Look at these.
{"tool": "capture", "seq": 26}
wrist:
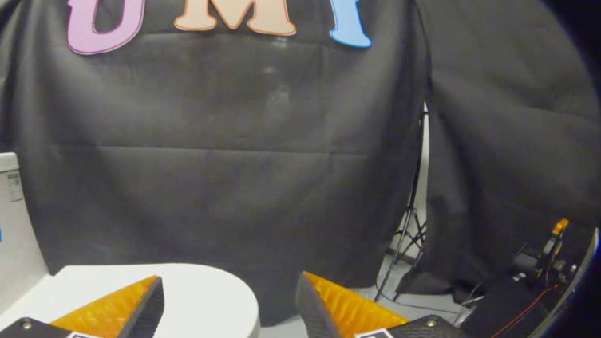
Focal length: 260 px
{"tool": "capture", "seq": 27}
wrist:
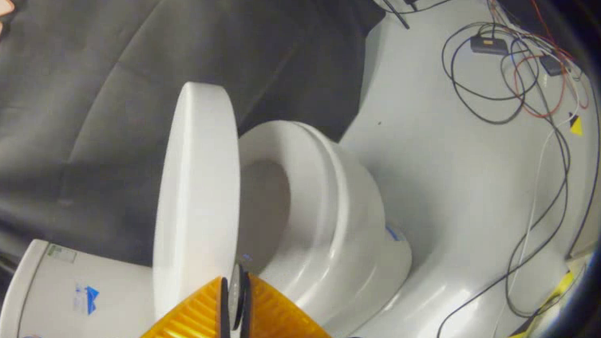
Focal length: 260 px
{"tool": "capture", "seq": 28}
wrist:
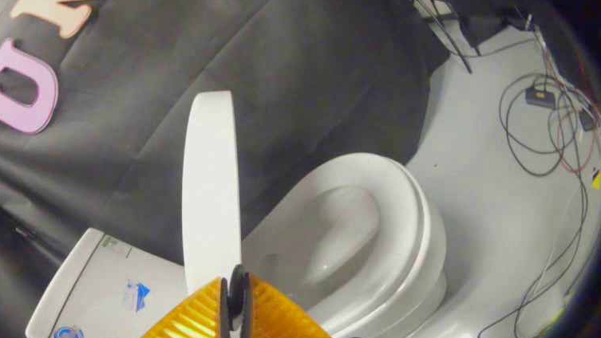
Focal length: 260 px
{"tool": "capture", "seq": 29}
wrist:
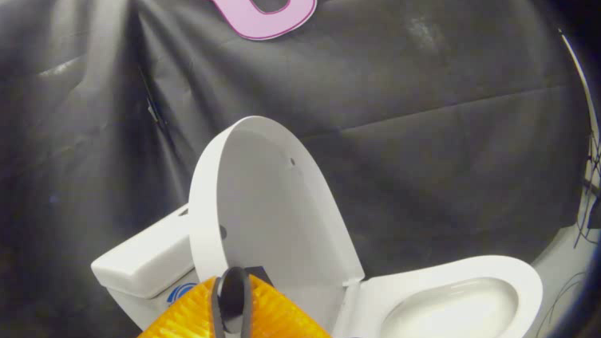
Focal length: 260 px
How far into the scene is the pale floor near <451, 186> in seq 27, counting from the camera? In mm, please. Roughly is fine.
379 mm
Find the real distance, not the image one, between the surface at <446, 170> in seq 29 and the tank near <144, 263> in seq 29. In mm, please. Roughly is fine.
684 mm
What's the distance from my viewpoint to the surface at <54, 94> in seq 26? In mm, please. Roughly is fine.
485 mm
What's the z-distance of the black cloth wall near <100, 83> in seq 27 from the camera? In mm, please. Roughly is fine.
455 mm
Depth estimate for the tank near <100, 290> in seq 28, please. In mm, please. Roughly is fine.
292 mm
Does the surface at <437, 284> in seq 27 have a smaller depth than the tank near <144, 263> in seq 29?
no
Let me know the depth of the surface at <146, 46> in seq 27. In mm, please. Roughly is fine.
464 mm
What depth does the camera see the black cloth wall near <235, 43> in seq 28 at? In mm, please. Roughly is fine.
564 mm
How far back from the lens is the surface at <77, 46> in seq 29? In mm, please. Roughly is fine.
451 mm
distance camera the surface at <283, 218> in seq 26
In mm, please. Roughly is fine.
725 mm
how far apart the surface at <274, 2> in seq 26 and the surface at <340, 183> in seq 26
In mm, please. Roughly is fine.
694 mm
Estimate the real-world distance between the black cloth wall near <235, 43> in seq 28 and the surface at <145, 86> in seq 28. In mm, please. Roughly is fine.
263 mm
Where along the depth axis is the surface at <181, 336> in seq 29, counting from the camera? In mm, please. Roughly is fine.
73 mm
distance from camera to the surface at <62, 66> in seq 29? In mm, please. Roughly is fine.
419 mm
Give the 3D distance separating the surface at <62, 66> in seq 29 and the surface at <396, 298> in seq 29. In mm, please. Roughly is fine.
1007 mm
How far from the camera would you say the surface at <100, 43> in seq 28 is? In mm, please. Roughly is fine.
464 mm
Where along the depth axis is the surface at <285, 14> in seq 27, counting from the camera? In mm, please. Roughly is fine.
556 mm
